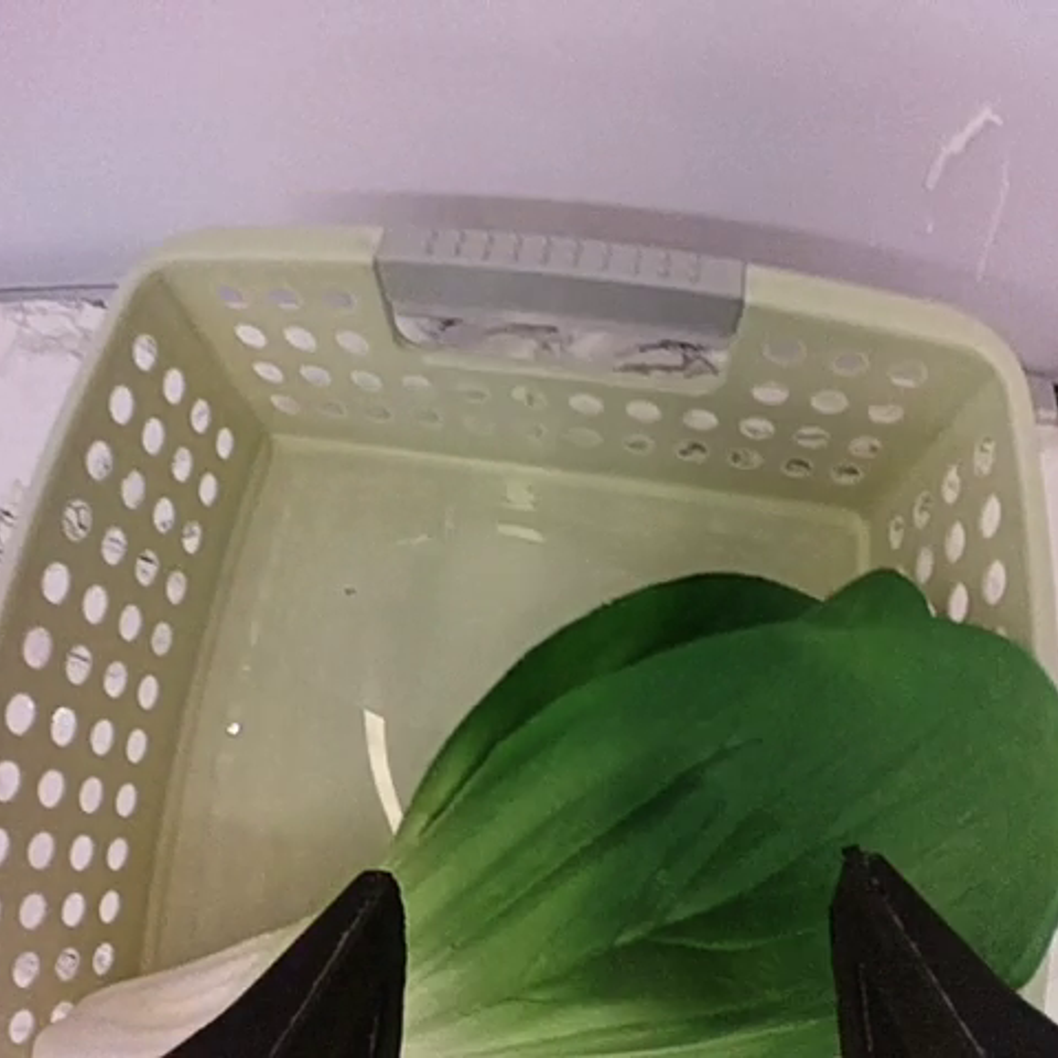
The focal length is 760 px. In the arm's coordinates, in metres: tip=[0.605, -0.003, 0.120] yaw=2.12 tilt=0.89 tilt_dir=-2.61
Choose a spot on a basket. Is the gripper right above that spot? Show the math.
Basket: at (181, 552)
Where the gripper would land: (606, 900)
Offset right in the picture ≈ -0.112 m
Offset up in the picture ≈ 0.079 m
Picture right, in the arm's axes = (cos(yaw), sin(yaw)) = (cos(2.12), sin(2.12)) = (-0.522, 0.853)
Picture up, in the arm's axes = (-sin(yaw), cos(yaw)) = (-0.853, -0.522)
Move = offset right × picture right + offset up × picture up = -0.112 × (-0.522, 0.853) + 0.079 × (-0.853, -0.522) = (-0.009, -0.137) m
Target = tip + move = (0.605, -0.003) + (-0.009, -0.137) = (0.596, -0.140) m
Length of the move = √((-0.009)² + (-0.137)²) = 0.137 m
Lined up (within 0.02 m)? 0.137 ≥ 0.02, so no
